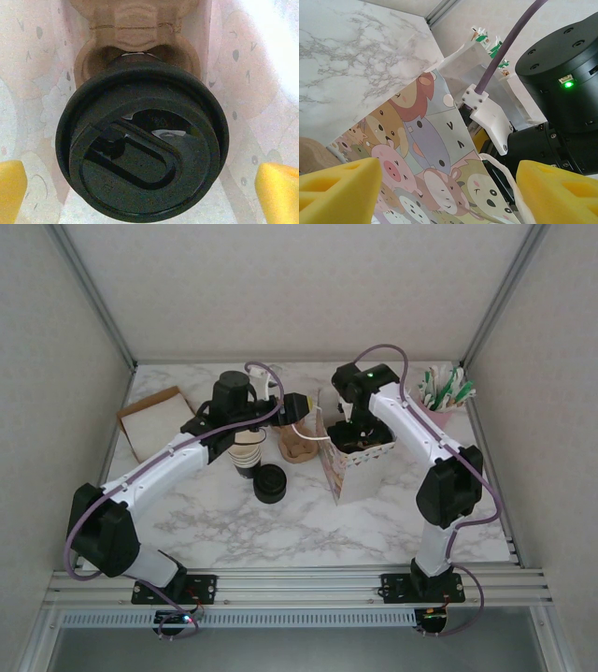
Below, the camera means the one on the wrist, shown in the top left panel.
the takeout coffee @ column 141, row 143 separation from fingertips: 1.6 cm
